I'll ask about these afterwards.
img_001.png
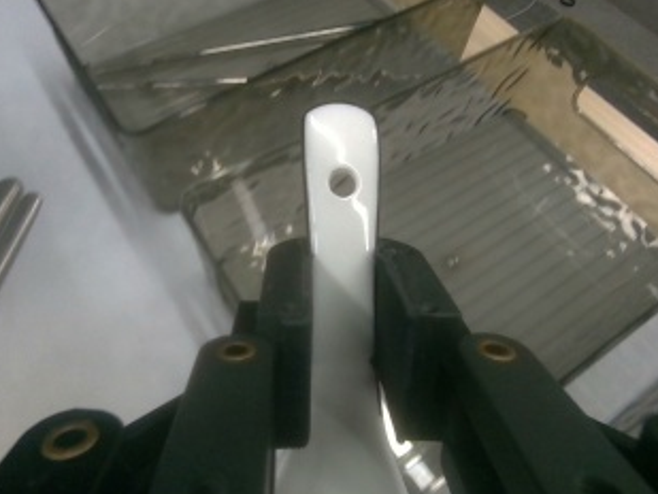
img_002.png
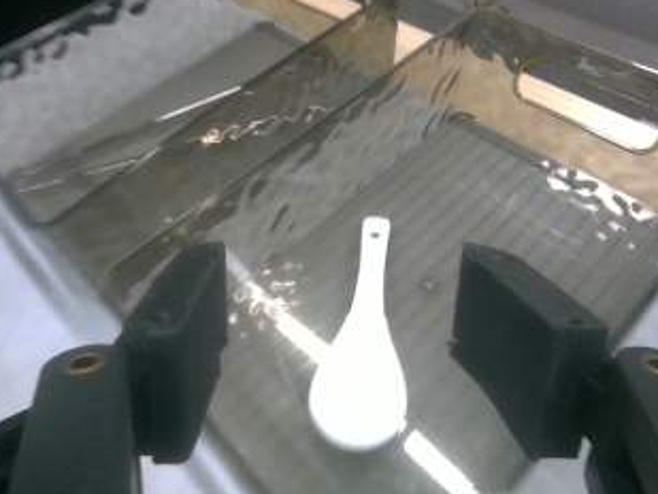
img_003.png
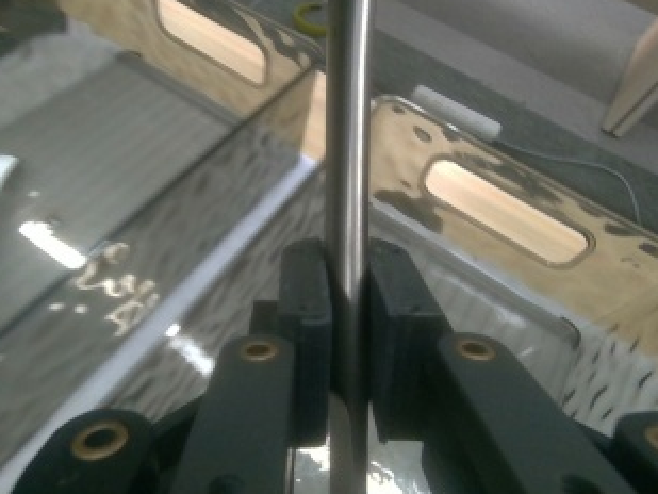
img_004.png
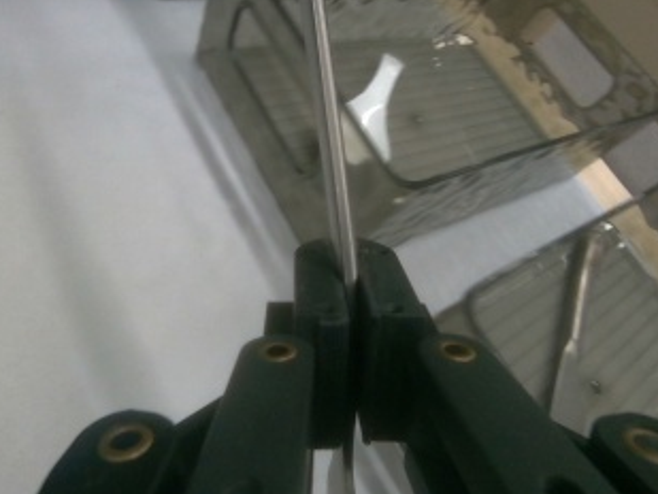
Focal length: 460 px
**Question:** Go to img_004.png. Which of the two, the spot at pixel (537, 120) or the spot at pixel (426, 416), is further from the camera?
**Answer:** spot at pixel (537, 120)

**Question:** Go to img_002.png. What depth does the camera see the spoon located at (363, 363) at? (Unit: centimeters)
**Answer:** 21.6

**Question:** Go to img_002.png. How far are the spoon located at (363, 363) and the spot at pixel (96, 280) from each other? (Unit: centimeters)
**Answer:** 14.5

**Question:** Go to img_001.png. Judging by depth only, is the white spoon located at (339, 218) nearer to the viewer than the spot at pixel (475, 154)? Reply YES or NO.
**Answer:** YES

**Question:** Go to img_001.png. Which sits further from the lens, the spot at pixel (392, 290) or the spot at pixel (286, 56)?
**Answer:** spot at pixel (286, 56)

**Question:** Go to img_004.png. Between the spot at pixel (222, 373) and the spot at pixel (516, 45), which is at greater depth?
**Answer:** spot at pixel (516, 45)

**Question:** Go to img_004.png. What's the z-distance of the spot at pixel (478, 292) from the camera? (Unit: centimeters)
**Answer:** 26.4

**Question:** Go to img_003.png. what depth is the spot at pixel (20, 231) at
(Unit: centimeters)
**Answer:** 22.8

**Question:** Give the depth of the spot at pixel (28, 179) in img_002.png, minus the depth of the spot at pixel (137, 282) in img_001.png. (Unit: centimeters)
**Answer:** 5.1

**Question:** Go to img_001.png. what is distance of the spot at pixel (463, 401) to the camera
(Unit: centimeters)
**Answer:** 6.5

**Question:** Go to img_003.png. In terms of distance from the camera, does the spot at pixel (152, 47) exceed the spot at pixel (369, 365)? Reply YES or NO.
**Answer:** YES

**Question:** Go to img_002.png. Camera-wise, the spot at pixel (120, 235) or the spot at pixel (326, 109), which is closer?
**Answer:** spot at pixel (120, 235)

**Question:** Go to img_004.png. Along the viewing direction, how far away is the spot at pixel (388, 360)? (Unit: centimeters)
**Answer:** 7.6

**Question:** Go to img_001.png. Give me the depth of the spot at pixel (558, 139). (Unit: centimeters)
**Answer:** 33.1

